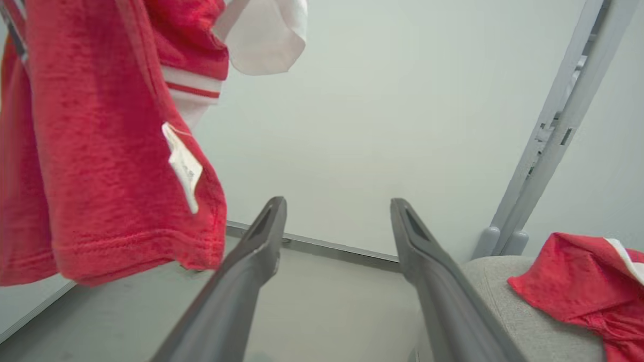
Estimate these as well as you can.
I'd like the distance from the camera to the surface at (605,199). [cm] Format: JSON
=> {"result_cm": 55.1}
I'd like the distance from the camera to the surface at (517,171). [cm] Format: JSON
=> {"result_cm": 57.8}
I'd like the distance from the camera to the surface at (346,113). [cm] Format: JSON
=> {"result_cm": 61.2}
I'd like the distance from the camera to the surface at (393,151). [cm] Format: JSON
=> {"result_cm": 62.4}
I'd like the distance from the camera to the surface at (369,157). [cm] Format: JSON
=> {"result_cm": 64.5}
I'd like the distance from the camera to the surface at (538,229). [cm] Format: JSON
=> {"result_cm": 61.8}
